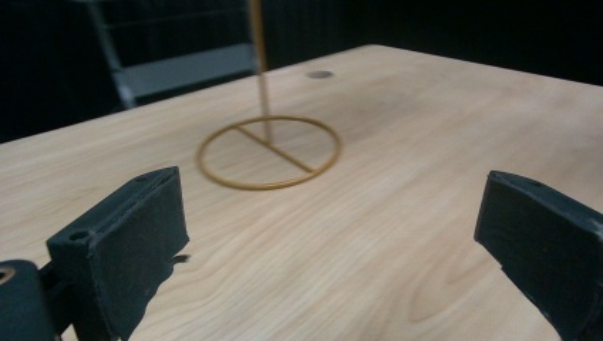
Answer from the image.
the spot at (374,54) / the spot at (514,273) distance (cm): 65.0
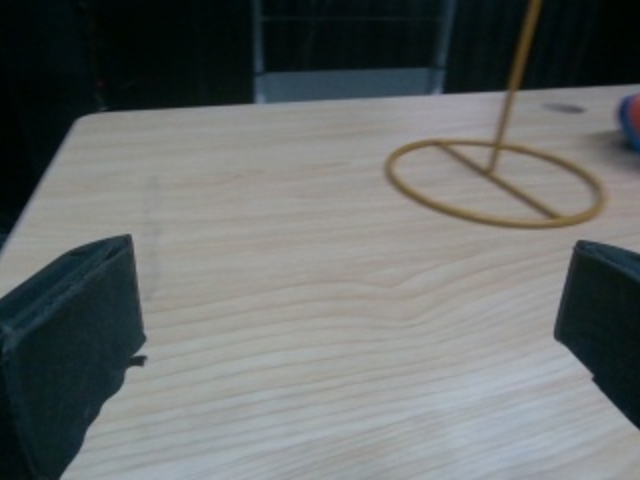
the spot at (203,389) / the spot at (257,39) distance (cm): 160.8
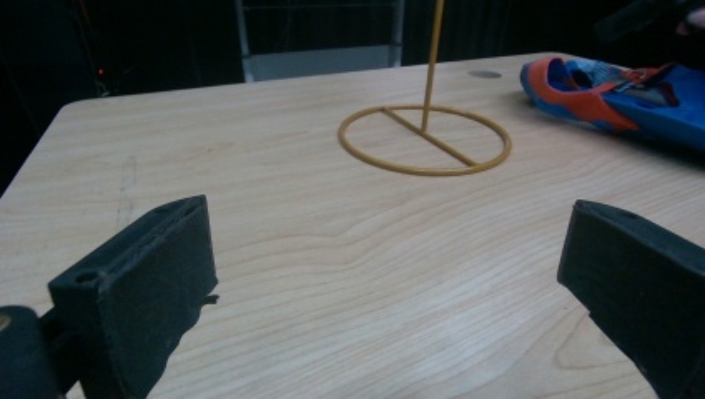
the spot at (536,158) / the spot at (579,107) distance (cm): 9.9
